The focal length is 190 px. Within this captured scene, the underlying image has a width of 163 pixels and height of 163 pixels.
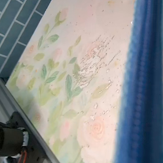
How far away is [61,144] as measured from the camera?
48.2 centimetres

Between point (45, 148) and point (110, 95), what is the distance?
20.8 cm

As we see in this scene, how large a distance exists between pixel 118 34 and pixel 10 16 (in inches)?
17.18

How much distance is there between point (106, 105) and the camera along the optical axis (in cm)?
41.7

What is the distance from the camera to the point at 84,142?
0.43 metres

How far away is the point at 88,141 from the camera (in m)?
0.43

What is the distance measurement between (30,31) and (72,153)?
1.589 feet

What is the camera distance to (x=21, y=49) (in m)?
0.79

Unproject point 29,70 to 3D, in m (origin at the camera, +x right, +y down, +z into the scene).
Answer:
(-0.151, -0.036, 0.672)

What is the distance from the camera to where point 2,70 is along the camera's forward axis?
800 mm

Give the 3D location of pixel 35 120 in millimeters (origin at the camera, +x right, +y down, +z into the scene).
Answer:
(-110, 93, 572)

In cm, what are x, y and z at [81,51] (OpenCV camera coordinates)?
(0.6, -7.5, 52.0)

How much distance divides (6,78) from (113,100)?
517 millimetres

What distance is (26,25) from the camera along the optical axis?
29.78 inches

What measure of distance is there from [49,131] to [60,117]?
43mm

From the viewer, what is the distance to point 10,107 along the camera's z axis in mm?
682

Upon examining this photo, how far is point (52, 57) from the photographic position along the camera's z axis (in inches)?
23.87
